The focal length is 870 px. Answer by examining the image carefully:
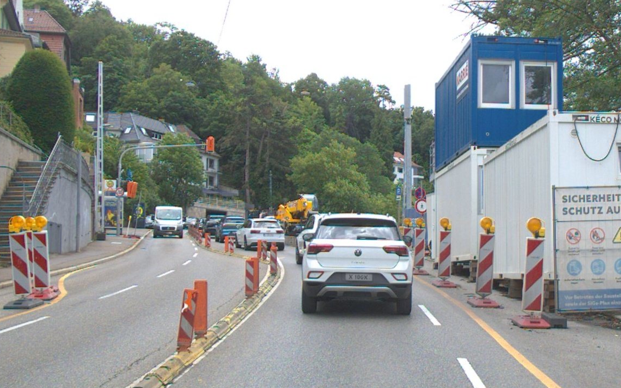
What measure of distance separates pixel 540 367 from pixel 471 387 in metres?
1.44

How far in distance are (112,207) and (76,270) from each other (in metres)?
35.0

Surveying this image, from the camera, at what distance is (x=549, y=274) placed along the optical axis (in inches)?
499

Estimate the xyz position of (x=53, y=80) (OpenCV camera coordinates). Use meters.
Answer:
(-11.09, -4.67, 39.04)

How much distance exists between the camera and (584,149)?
1481 centimetres

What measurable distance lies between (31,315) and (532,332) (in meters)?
8.18

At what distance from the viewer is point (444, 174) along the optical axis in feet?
87.8

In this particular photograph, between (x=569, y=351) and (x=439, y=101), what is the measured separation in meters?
18.5

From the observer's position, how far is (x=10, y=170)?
3208 cm

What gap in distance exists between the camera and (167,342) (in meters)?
10.9

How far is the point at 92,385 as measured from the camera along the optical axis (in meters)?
8.27

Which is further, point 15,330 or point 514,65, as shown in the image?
point 514,65

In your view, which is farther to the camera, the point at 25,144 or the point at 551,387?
the point at 25,144

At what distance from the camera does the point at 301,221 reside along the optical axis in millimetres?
54337

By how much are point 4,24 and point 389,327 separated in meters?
63.3

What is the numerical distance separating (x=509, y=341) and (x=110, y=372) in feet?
16.3

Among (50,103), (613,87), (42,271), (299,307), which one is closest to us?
(299,307)

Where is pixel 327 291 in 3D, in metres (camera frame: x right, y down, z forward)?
(0.25, 1.38, 12.98)

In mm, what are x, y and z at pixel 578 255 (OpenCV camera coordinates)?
(4561, 990, 14561)

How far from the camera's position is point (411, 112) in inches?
2027

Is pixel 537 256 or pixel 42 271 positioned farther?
pixel 42 271

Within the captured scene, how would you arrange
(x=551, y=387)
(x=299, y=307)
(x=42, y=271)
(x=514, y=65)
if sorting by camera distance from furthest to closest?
(x=514, y=65), (x=42, y=271), (x=299, y=307), (x=551, y=387)

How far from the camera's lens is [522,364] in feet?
29.9
